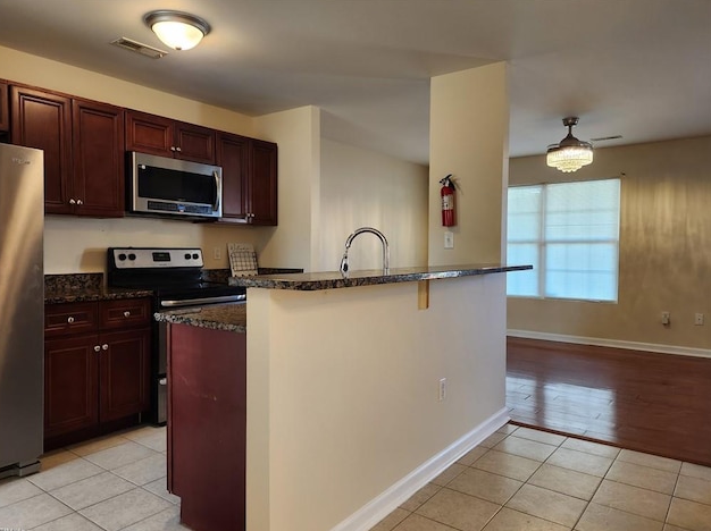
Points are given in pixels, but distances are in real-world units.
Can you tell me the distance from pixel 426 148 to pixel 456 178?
107 inches

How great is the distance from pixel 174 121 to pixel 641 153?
4974mm

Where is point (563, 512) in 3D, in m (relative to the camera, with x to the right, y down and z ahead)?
(0.91, 1.08, 2.15)

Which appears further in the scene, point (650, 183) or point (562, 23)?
point (650, 183)

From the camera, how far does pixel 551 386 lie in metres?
4.15

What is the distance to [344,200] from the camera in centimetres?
579

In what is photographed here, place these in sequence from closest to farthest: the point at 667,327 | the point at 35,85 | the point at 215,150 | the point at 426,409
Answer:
the point at 426,409
the point at 35,85
the point at 215,150
the point at 667,327

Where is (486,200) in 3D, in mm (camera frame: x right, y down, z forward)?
(861, -429, 3254)

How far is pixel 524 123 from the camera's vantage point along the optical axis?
15.4 ft

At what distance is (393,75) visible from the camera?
3406 mm

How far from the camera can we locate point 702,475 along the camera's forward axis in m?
2.52

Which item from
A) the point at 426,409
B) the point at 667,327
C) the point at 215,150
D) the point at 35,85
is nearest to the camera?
the point at 426,409

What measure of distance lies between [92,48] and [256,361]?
242 cm

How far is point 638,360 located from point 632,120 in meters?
2.42

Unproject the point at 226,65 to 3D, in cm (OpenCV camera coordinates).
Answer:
(-83, -129, 319)

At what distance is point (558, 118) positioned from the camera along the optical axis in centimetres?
453

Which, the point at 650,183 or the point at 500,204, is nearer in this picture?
the point at 500,204

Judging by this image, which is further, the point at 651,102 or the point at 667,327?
the point at 667,327

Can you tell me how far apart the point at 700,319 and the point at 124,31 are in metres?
5.91

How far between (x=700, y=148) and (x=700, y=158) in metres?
0.11

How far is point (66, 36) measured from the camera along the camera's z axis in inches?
109

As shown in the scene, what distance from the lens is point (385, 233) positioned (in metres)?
6.54

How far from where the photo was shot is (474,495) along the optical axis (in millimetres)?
2292
